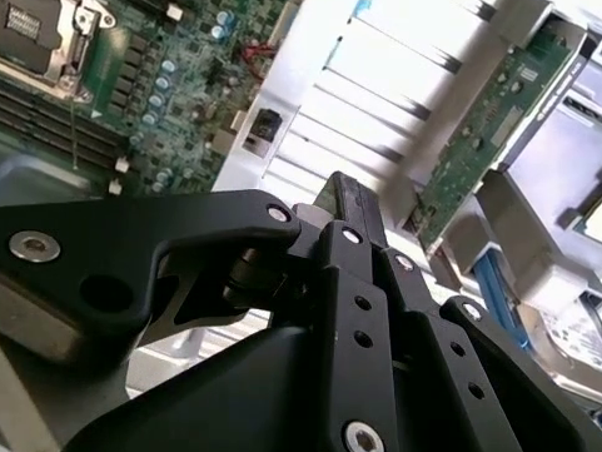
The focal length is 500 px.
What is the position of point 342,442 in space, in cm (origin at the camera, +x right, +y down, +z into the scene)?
(0.5, 2.6, 6.0)

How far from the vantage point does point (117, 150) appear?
363 millimetres

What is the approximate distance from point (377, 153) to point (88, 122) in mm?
210

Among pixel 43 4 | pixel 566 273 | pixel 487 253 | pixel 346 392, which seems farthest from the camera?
pixel 487 253

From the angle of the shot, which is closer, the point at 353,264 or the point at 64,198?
the point at 353,264

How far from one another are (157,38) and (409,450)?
1.022 feet

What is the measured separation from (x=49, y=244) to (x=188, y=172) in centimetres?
30.6

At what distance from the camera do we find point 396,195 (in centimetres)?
38.4

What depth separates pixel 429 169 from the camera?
374 mm

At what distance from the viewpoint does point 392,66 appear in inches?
13.43

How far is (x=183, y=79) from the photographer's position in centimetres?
33.5

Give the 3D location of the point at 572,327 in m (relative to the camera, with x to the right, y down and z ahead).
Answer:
(0.193, 0.072, 0.341)

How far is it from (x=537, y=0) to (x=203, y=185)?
0.848 ft

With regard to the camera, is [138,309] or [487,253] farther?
[487,253]

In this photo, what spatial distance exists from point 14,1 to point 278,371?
13.20 inches

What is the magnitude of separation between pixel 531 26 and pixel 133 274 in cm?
29.2

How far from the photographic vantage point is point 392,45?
0.333 meters

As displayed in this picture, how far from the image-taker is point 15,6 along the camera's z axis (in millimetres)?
314

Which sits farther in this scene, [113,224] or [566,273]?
[566,273]

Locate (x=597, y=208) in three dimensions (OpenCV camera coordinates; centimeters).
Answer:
(23.1, -1.4, 37.0)

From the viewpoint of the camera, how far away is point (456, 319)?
111mm

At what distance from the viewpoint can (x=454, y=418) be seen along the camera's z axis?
0.074 meters

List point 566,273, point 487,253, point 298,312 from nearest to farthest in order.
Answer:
point 298,312
point 566,273
point 487,253
